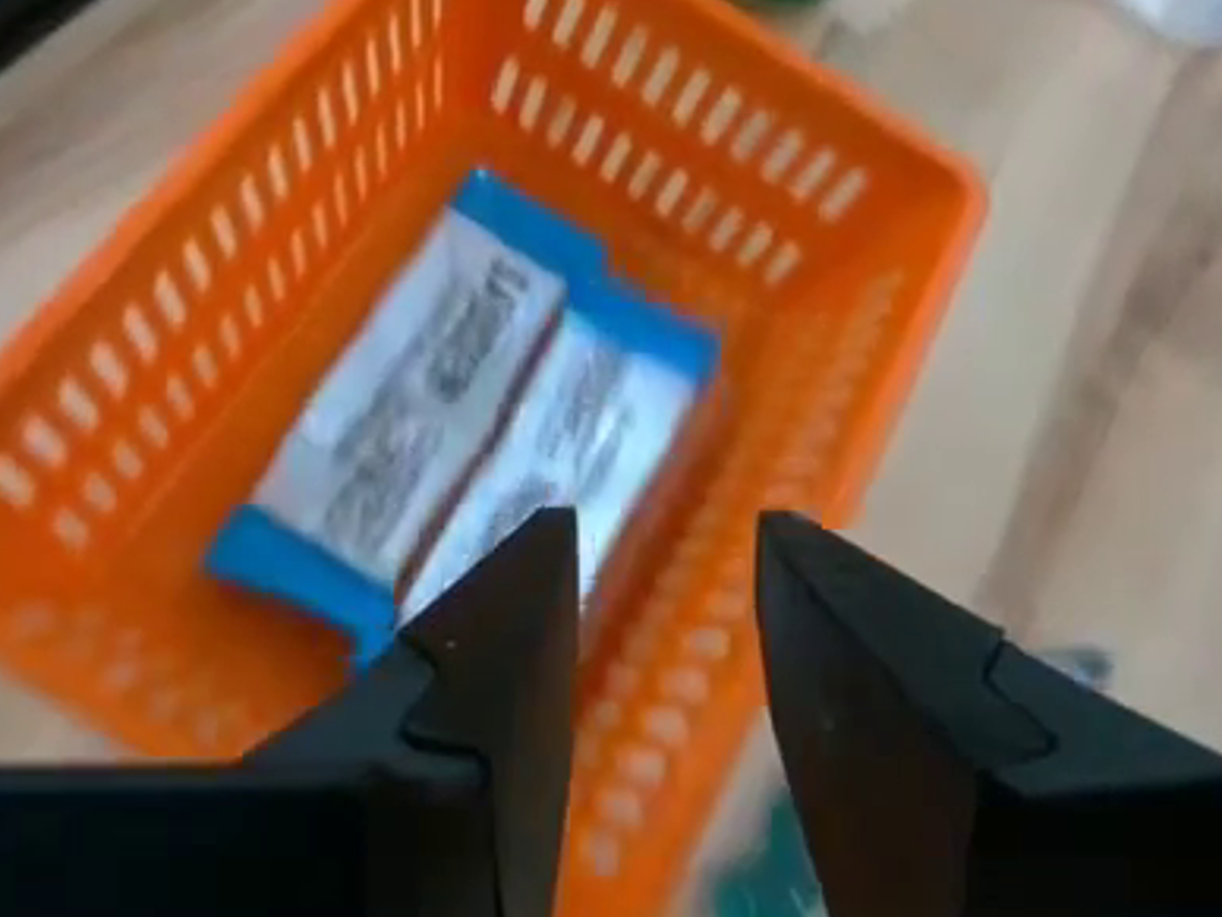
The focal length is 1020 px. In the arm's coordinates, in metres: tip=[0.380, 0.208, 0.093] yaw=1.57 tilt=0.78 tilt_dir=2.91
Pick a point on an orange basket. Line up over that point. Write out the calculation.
Orange basket: pixel (518, 51)
Going straight down, the gripper lands at: (525, 664)
Gap right in the image ~ -0.010 m
Gap up in the image ~ 0.115 m
Image right, in the arm's axes = (cos(yaw), sin(yaw)) = (cos(1.57), sin(1.57)) = (0.001, 1.000)
Image up, in the arm's axes = (-sin(yaw), cos(yaw)) = (-1.000, 0.001)
Move = gap right * image right + gap up * image up = -0.010 * (0.001, 1.000) + 0.115 * (-1.000, 0.001) = (-0.115, -0.010) m
Target = tip + move = (0.380, 0.208) + (-0.115, -0.010) = (0.265, 0.198) m
Length of the move = sqrt((-0.115)**2 + (-0.010)**2) = 0.115 m
Lined up to begin with (within 0.02 m)? 0.115 >= 0.02, so no
